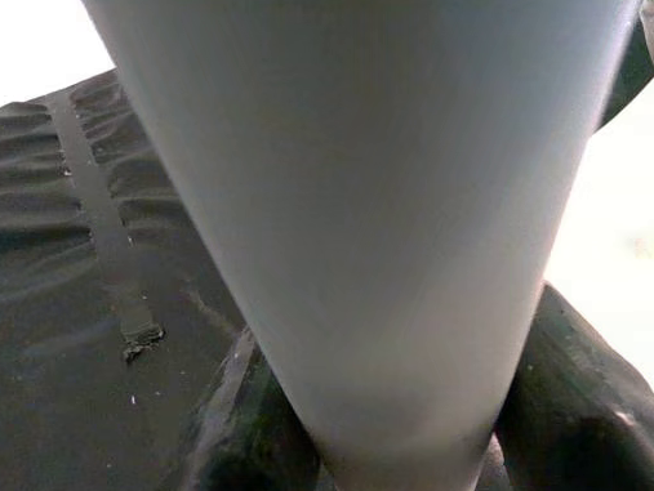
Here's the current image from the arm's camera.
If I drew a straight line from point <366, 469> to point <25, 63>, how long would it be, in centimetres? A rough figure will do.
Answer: 53 centimetres
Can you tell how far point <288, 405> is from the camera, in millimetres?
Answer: 64 millimetres
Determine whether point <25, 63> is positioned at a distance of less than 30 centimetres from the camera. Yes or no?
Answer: No
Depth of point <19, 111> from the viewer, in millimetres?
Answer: 411 millimetres
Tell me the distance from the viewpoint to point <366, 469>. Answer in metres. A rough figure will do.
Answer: 0.07 metres
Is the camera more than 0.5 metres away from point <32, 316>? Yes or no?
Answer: No
